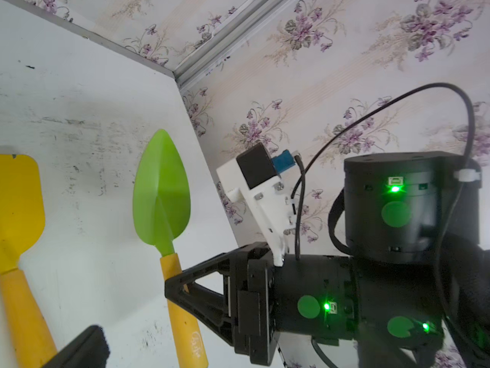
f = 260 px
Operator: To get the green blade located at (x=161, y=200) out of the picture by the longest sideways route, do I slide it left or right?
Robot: right
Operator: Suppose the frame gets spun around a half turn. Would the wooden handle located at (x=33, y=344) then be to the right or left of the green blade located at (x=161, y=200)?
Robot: right
